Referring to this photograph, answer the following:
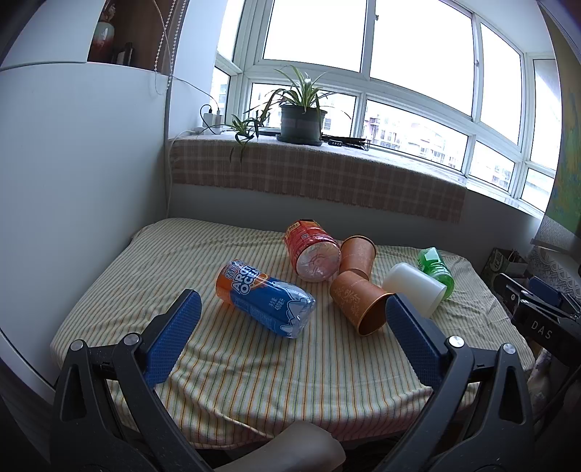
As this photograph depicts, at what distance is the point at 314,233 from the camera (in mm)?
367

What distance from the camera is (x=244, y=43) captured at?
3.073ft

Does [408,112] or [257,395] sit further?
[408,112]

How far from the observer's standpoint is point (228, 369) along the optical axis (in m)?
0.209

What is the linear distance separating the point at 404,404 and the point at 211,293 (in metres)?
0.310

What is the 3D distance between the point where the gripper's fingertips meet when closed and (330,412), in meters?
0.167

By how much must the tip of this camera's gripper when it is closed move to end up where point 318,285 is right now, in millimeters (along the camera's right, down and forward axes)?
(47, 59, 243)

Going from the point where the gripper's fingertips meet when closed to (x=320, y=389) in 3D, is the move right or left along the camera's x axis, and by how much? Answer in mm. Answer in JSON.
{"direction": "right", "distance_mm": 33}

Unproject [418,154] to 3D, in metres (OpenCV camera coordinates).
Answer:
(0.849, -0.508, 1.260)

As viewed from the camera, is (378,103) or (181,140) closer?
(181,140)

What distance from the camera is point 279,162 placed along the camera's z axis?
1.847 feet

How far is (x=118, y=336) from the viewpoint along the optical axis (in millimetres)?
204

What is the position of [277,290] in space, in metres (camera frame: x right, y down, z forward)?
(-0.016, 0.072, 0.261)

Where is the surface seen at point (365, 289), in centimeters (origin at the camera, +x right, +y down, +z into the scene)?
(10.0, 7.9, 28.2)

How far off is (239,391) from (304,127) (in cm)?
64.6

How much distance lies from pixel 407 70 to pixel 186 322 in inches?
63.65

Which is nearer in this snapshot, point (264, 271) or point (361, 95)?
point (264, 271)

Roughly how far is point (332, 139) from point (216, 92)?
0.641m

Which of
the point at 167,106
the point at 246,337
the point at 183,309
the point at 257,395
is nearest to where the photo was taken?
the point at 183,309

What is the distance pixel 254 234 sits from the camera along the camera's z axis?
50.7 centimetres

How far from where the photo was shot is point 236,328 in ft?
0.887

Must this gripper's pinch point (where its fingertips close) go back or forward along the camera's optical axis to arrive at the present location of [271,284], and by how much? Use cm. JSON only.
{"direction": "forward", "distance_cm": 13.9}

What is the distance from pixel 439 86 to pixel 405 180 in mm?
1171

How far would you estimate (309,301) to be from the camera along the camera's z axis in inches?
10.07

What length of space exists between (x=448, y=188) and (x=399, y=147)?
83.4cm

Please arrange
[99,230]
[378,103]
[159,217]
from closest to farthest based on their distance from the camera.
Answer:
[99,230], [159,217], [378,103]

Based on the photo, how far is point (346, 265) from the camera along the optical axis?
35.7cm
